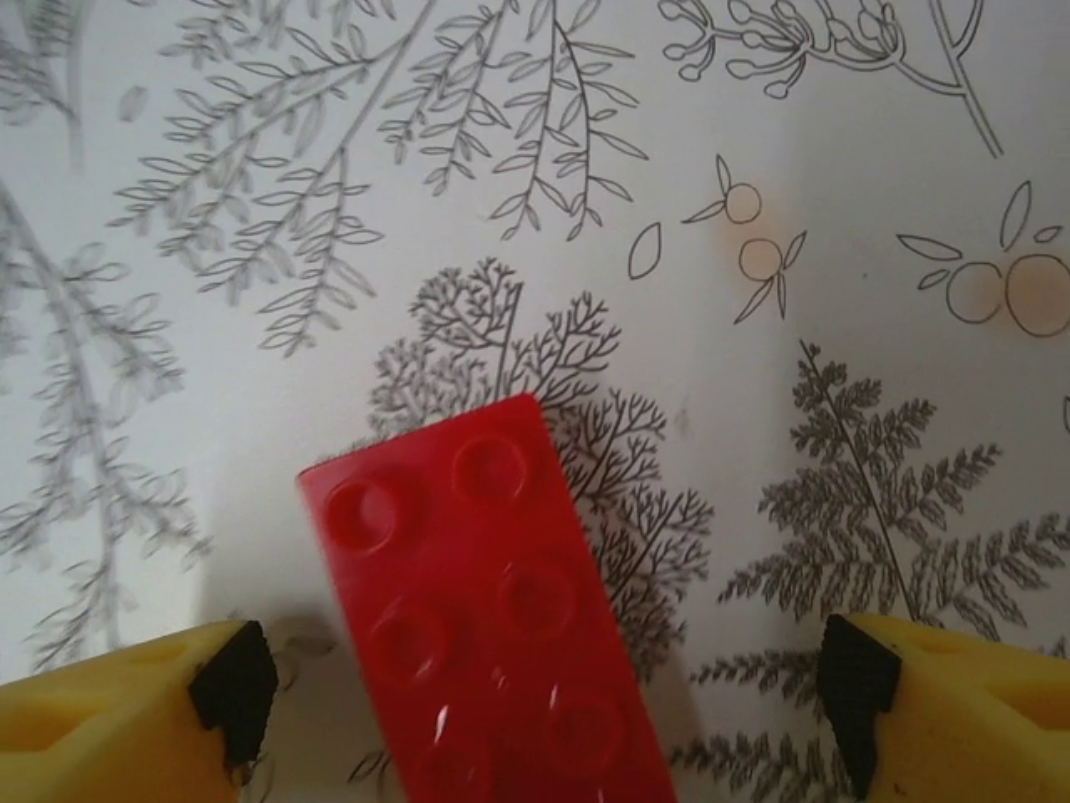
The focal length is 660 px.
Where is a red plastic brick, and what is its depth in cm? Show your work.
Pixel: (504, 690)
Opposite edges: (366, 678), (604, 595)
Size in pixels = √((604 − 366)² + (678 − 595)²) = 252 px
Actual size ≈ 3.0 cm
Depth = focal length × actual size ÷ size in pixels = 660 × 3.0 ÷ 252 = 7.9 cm
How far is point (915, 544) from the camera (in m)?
0.098
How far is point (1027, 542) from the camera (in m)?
0.098
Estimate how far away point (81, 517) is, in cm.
10.0
